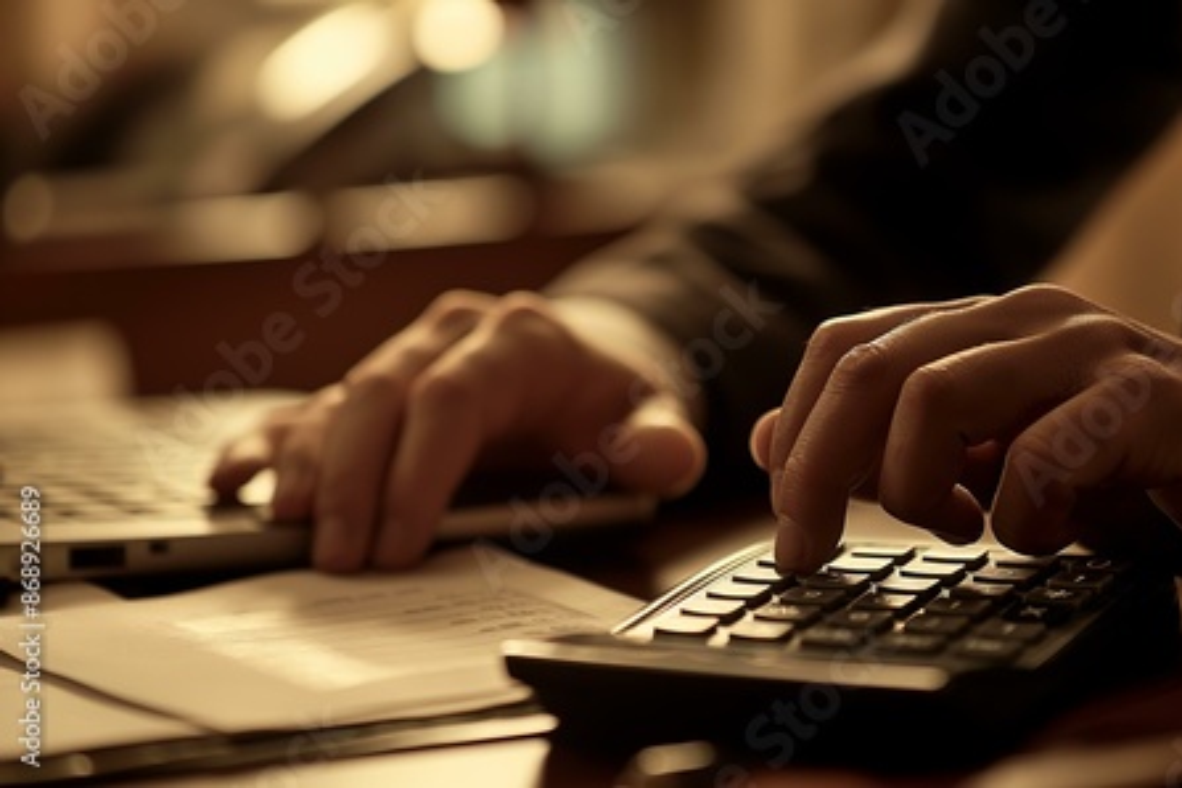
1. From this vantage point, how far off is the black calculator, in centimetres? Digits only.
71.6
